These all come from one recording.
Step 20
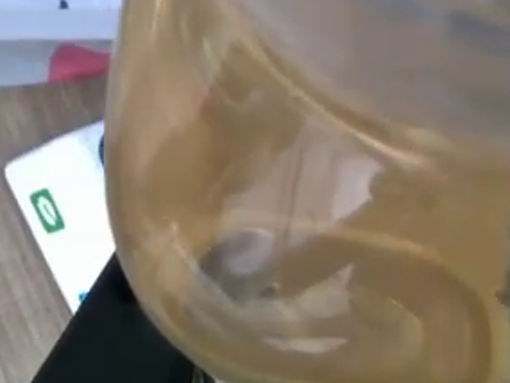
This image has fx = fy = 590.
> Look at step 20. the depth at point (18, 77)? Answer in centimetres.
24.0cm
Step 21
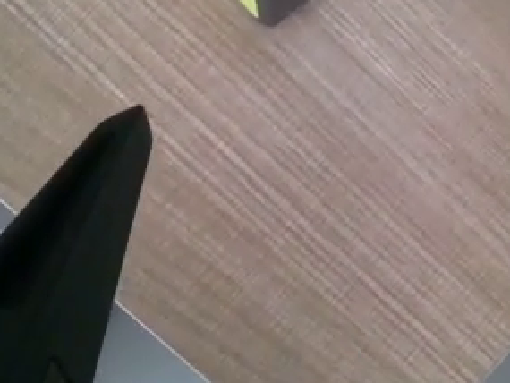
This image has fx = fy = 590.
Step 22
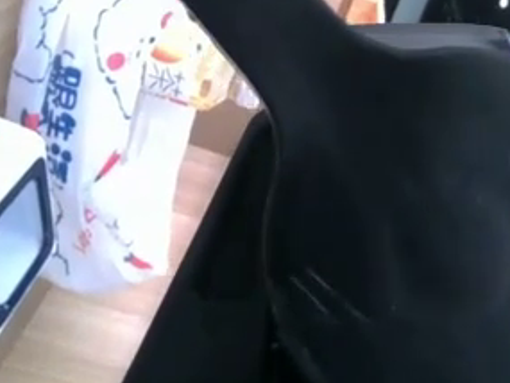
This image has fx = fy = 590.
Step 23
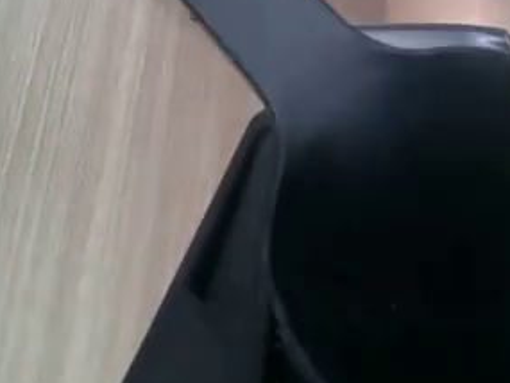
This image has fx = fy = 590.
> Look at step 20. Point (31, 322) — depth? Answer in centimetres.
26.3cm
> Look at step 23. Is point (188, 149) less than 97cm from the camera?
Yes
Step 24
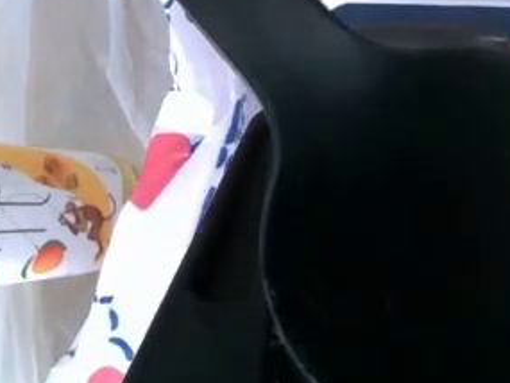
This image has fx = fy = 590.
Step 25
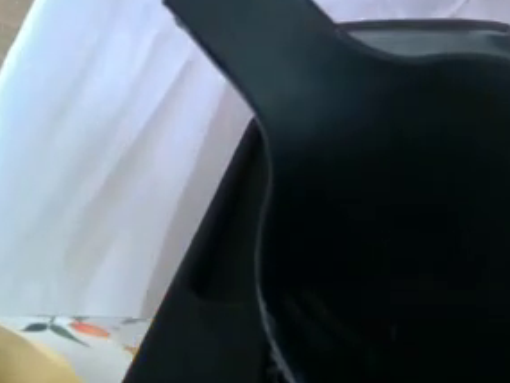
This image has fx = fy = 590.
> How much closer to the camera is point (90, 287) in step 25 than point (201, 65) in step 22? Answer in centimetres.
26.2cm
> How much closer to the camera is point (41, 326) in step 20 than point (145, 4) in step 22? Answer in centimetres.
13.6cm
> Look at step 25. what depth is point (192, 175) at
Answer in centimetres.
25.3cm
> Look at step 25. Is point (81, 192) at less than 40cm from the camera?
Yes
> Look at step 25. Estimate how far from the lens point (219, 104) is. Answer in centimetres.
25.8cm
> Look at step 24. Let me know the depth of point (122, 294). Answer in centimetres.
20.3cm
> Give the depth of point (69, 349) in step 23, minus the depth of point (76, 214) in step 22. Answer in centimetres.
-15.1cm
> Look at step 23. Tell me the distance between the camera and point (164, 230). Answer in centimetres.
39.3cm
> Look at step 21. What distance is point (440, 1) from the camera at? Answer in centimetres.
23.9cm
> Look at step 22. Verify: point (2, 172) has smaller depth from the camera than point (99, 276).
Yes
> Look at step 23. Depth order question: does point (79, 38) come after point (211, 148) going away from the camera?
No
